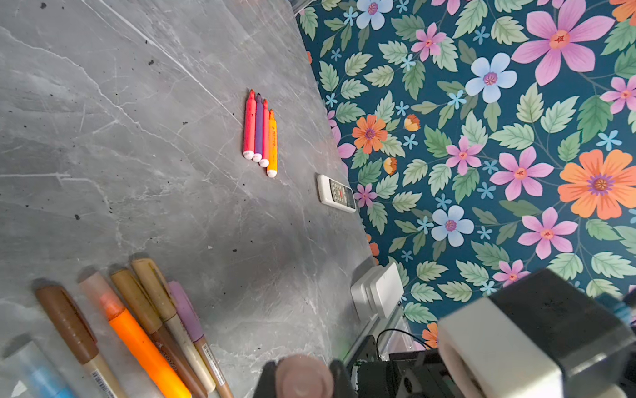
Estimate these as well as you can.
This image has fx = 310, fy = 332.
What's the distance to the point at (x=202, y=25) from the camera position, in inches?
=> 17.6
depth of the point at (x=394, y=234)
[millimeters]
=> 786
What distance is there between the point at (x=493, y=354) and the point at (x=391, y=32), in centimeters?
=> 75.2
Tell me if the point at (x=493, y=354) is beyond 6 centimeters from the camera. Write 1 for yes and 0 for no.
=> 1
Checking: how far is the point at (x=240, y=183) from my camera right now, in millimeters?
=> 415
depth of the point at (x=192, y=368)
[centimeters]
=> 28.0
